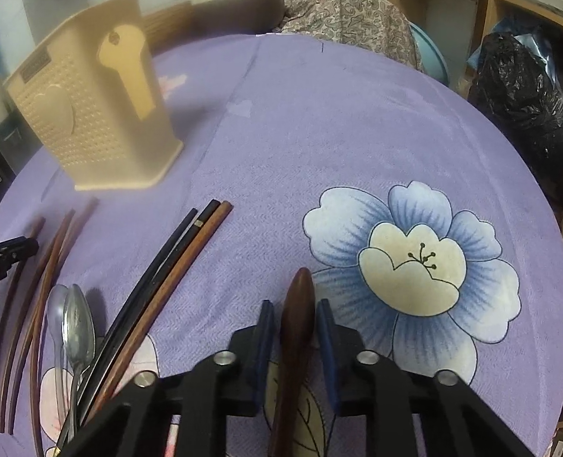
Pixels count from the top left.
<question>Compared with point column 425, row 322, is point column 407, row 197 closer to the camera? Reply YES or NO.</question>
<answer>NO</answer>
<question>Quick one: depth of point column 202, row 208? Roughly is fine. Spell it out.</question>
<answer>Seven inches</answer>
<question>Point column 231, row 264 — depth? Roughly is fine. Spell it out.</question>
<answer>Six inches</answer>
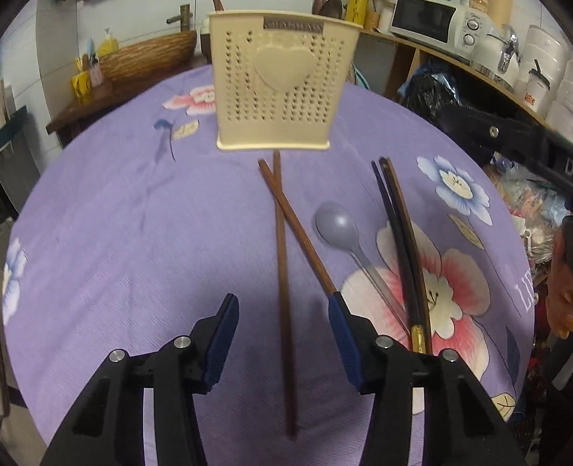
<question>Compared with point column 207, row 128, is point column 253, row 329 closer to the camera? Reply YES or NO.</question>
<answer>YES</answer>
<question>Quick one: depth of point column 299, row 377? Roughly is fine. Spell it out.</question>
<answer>Four inches</answer>
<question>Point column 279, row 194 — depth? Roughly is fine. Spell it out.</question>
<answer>Eight inches</answer>
